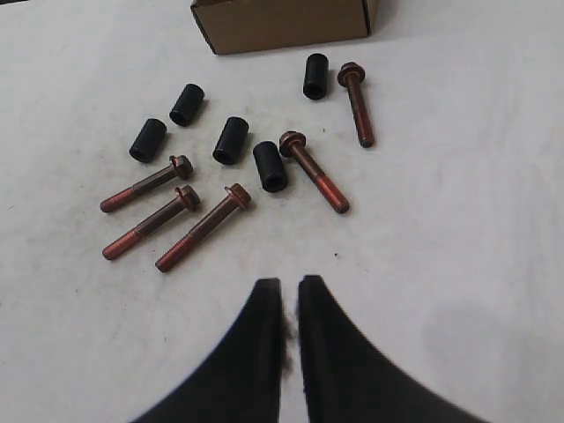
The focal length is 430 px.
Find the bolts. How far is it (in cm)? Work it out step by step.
Location: (204, 228)
Edges: (162, 271), (244, 189)
Apparent size = √((244 - 162)² + (271 - 189)²) = 116 px
True size ≈ 6.8 cm
Depth = focal length × true size / apparent size = 430 × 6.8 / 116 = 25.2 cm
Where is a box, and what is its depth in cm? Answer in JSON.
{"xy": [282, 23], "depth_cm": 34.0}
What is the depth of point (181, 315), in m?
0.236
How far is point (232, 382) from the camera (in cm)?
7.7
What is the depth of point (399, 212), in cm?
23.4
